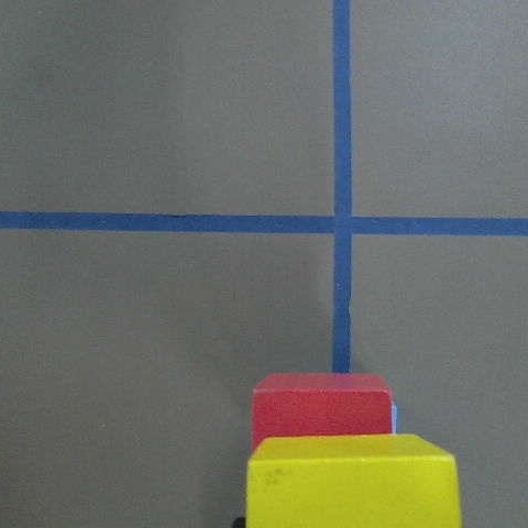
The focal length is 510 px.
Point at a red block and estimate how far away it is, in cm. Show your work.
Location: (320, 408)
Opposite edges: (252, 413), (392, 396)
Apparent span = √((392 − 252)² + (413 − 396)²) = 141 px
Physical span ≈ 5.0 cm
Distance from the camera = focal length × physical span ÷ apparent span = 510 × 5.0 ÷ 141 = 18.1 cm
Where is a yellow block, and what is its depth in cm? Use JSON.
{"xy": [352, 482], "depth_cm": 13.2}
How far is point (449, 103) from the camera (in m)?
0.293
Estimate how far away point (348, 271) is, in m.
0.286
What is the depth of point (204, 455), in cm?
28.0
